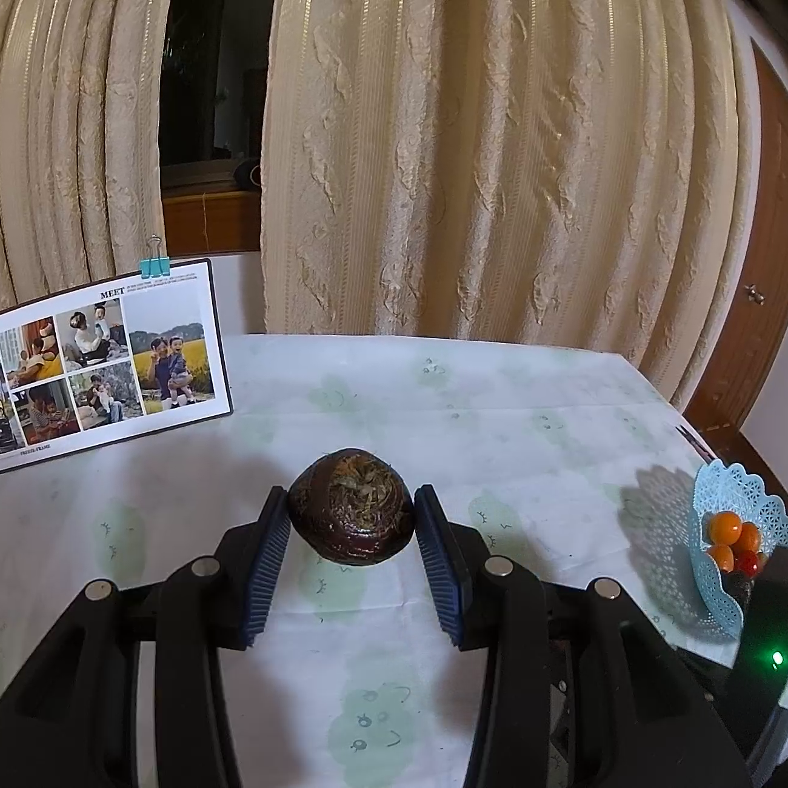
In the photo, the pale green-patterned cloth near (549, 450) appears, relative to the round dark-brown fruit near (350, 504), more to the right.
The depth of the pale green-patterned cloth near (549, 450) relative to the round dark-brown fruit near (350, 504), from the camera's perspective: farther.
